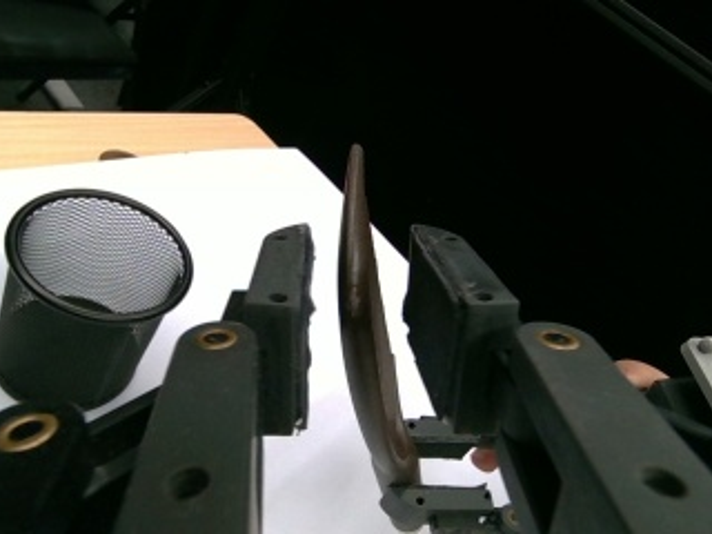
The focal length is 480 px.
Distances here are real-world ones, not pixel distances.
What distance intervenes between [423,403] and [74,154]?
0.401 meters

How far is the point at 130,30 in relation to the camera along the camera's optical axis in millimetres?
1241

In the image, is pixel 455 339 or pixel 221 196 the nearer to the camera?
pixel 455 339

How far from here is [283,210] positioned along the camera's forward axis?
1.760ft

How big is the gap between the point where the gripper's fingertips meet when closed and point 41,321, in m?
0.184

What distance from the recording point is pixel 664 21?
3.108 ft

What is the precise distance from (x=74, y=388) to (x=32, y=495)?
245mm

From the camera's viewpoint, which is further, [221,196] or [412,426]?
[221,196]

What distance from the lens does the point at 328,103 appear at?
55.10 inches

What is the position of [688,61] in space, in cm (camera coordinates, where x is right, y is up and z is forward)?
(62.6, 38.9, 94.0)

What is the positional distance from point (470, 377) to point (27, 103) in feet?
5.340

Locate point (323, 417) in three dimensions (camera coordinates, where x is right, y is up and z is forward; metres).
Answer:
(-0.025, -0.116, 0.374)

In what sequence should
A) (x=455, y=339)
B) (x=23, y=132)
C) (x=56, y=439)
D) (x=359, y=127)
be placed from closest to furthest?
(x=56, y=439) → (x=455, y=339) → (x=23, y=132) → (x=359, y=127)

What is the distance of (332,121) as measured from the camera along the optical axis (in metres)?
1.409

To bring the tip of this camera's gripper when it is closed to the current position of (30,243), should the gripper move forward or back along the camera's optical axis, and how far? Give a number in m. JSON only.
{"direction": "forward", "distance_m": 0.119}

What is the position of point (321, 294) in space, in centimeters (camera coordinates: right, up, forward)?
(-3.4, -2.7, 47.1)

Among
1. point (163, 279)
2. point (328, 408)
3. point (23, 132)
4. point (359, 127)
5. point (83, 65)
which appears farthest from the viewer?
point (359, 127)

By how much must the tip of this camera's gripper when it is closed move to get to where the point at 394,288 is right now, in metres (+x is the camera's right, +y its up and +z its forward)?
(0.040, -0.016, 0.437)

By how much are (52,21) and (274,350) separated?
1.164 m

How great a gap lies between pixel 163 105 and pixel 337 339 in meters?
1.344

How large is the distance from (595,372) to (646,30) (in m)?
1.146

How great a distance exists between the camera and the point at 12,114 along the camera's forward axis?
0.431 meters

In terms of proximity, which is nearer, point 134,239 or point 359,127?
point 134,239

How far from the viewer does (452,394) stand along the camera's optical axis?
0.291 feet

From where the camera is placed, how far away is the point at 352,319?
0.113m

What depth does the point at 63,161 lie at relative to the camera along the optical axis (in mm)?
428

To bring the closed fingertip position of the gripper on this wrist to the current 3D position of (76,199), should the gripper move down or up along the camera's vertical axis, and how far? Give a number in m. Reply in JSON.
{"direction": "up", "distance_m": 0.044}
